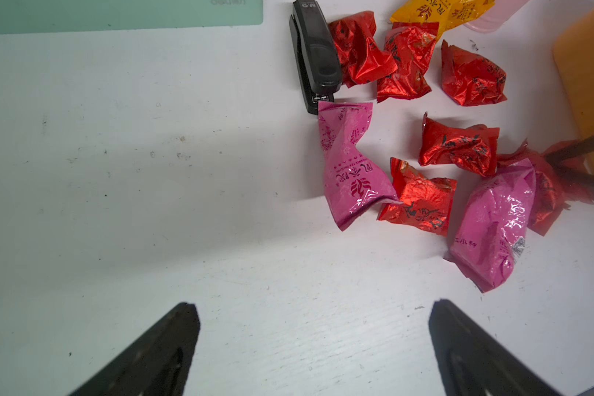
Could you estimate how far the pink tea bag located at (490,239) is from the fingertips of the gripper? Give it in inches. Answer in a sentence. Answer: The gap between the jaw tips and the pink tea bag located at (490,239) is about 7.3 in.
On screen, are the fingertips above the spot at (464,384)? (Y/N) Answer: Y.
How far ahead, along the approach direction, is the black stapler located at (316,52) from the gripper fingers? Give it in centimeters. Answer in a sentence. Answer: The forward distance from the fingertips along the approach axis to the black stapler located at (316,52) is 18.5 cm.
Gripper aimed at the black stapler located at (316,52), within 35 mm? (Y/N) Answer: N
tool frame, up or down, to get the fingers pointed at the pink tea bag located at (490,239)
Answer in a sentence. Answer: For pointing at the pink tea bag located at (490,239), the required vertical shift in the tool frame is down.
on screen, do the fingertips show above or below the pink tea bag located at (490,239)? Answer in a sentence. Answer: In the image, the fingertips are below the pink tea bag located at (490,239).
